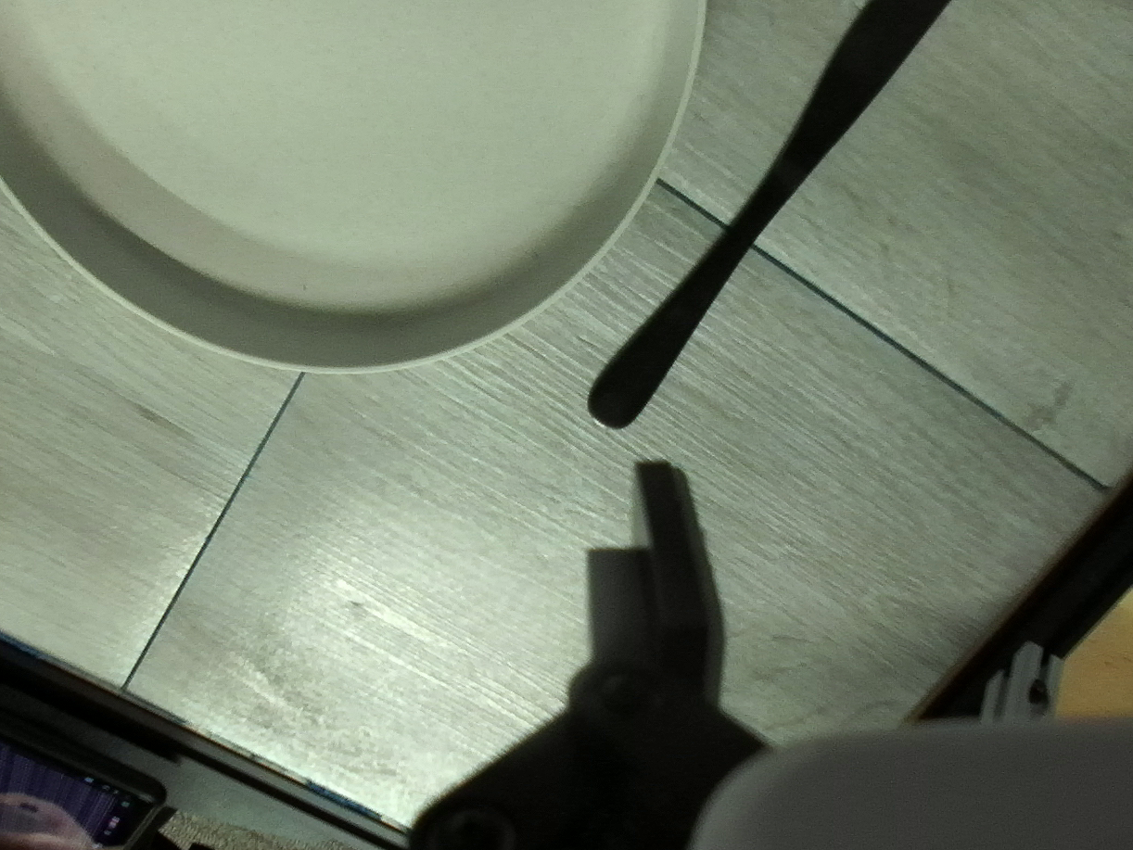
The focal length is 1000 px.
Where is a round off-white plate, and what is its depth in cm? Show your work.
Pixel: (337, 175)
Opposite edges: (4, 185), (649, 185)
Apparent size = 649 - 4 = 645 px
Real size ≈ 22.2 cm
Depth = focal length * real size / apparent size = 1000 * 22.2 / 645 = 34.4 cm
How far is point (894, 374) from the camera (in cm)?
39.8
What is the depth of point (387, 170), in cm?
36.2
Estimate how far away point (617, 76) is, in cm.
35.1
